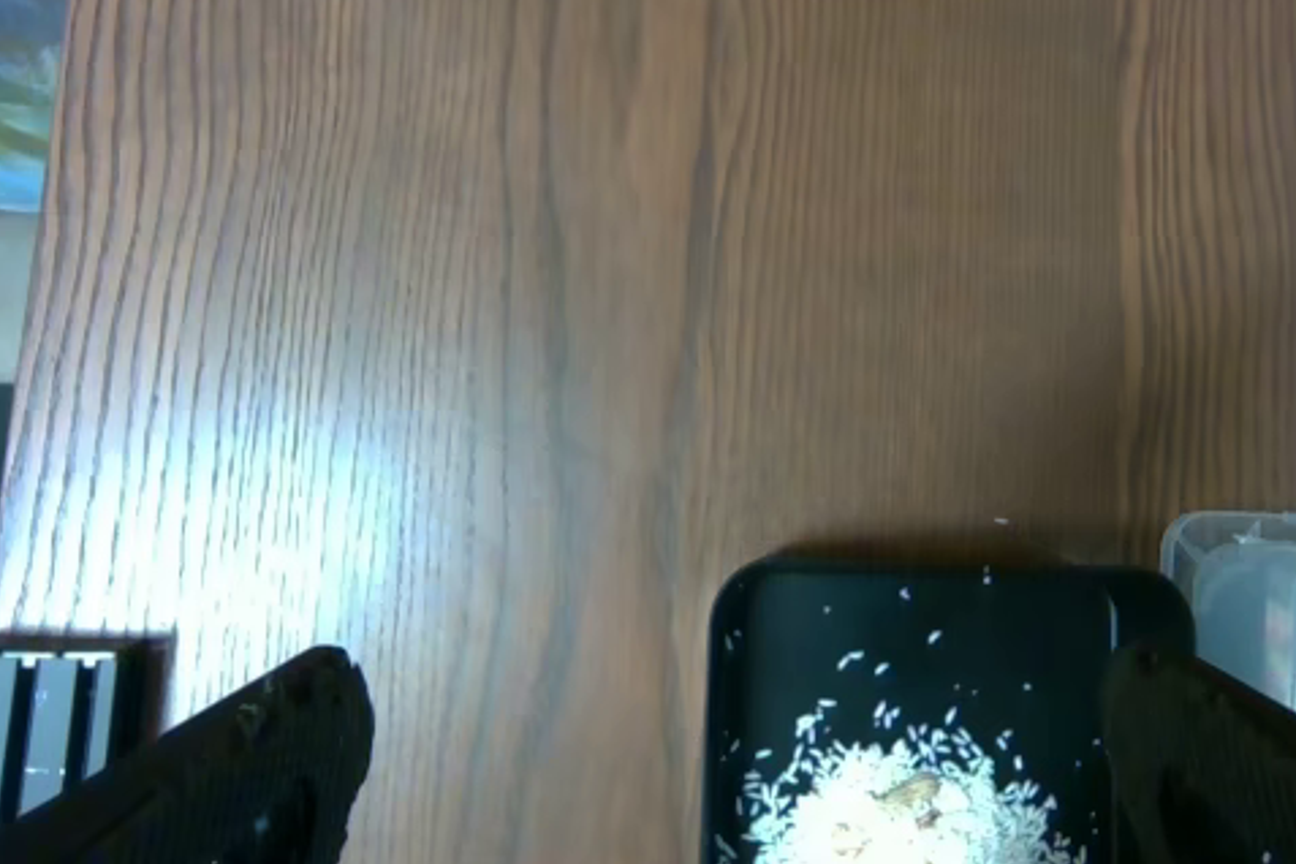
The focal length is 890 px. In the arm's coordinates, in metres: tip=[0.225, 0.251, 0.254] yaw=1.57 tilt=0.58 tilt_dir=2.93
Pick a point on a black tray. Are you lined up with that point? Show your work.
Black tray: at (1028, 623)
Where the gripper would land: (633, 534)
Error right in the picture ~ 0.165 m
Error up in the picture ~ -0.037 m
Picture right, in the arm's axes = (cos(yaw), sin(yaw)) = (cos(1.57), sin(1.57)) = (0.001, 1.000)
Picture up, in the arm's axes = (-sin(yaw), cos(yaw)) = (-1.000, 0.001)
Move = error right * picture right + error up * picture up = 0.165 * (0.001, 1.000) + (-0.037) * (-1.000, 0.001) = (0.037, 0.165) m
New position = tip + move = (0.225, 0.251) + (0.037, 0.165) = (0.262, 0.416) m
Length of the move = sqrt(0.037**2 + 0.165**2) = 0.169 m
Lined up (within 0.02 m)? 0.169 >= 0.02, so no
